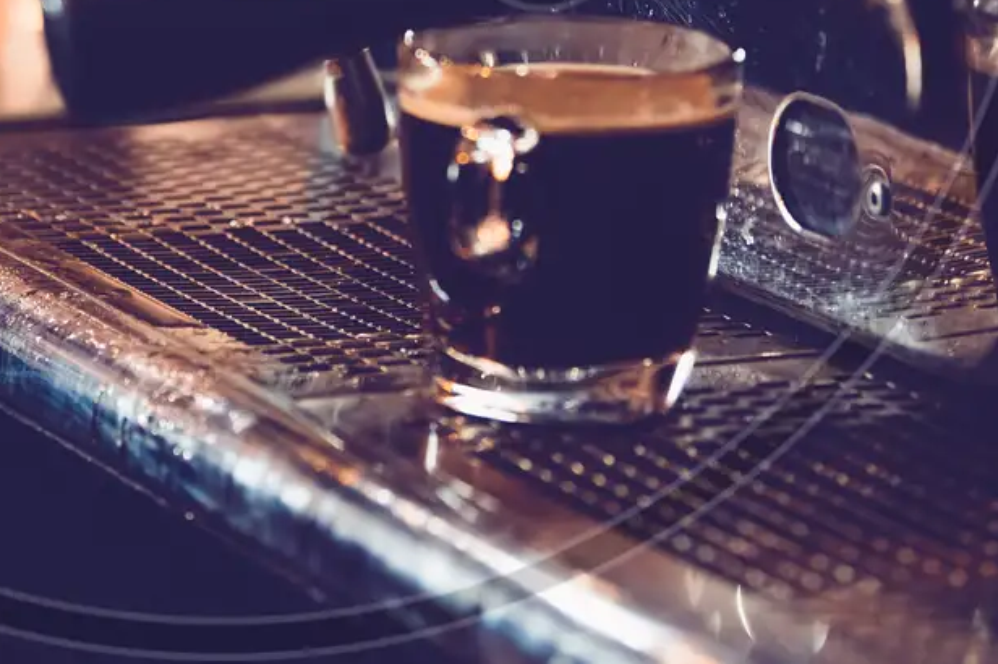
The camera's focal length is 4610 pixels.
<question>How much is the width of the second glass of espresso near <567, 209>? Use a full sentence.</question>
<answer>The second glass of espresso near <567, 209> has a width of 54 mm.</answer>
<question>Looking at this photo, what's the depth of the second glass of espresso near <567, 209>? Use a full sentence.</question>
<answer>The distance from the camera to the second glass of espresso near <567, 209> is 789 mm.</answer>
